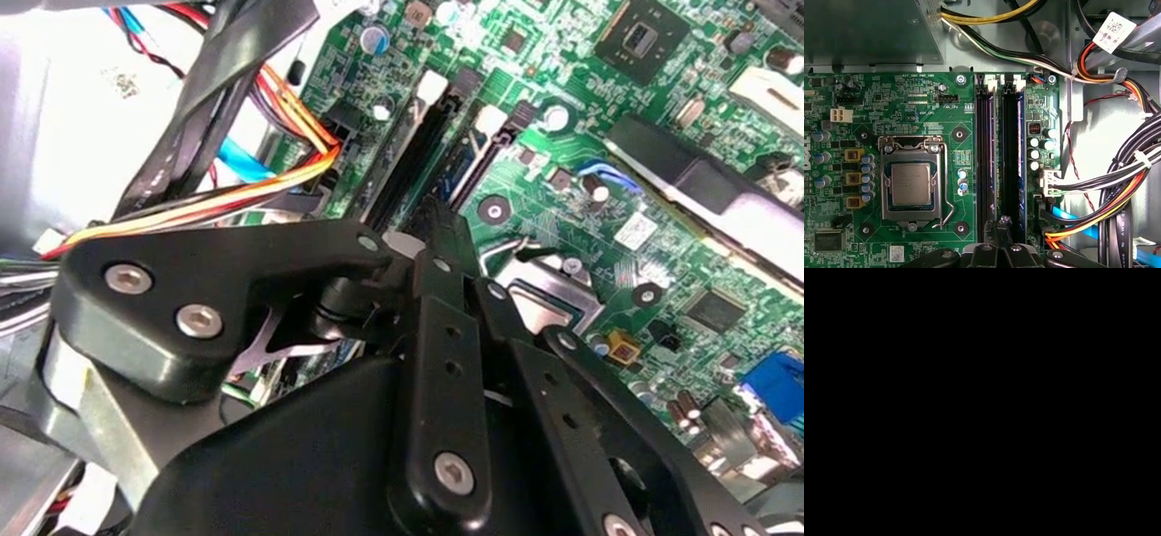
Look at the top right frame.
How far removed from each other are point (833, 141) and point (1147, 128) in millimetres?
220

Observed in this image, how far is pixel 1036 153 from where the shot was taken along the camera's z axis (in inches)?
7.07

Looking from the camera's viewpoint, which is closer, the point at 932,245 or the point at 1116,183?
the point at 1116,183

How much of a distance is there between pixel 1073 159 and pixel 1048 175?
1.94 inches

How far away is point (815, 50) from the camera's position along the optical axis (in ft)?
0.533

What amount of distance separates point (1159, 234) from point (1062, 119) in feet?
0.457

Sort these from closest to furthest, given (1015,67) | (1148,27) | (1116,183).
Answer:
(1148,27) → (1116,183) → (1015,67)

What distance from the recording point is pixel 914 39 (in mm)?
146

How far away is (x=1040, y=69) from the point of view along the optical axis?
7.51 inches

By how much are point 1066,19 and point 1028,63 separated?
0.186 feet

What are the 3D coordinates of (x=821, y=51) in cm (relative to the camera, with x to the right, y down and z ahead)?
(-11.3, -5.7, 16.5)

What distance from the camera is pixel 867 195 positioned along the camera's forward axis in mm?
178

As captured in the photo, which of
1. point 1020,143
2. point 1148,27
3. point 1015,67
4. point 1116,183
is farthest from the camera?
point 1015,67

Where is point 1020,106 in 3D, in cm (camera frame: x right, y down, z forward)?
(2.7, -2.0, 17.1)

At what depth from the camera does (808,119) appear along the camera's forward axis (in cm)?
18.5

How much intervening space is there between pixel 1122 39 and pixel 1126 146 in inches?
2.60

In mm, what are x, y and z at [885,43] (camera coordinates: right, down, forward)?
(-61, -58, 151)

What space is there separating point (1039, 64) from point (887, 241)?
0.602 ft

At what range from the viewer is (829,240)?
0.600 ft

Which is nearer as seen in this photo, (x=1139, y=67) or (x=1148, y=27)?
(x=1148, y=27)

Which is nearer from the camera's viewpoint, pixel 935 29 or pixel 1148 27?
pixel 1148 27

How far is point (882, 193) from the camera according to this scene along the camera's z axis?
0.181m

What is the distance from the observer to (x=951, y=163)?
7.42 inches
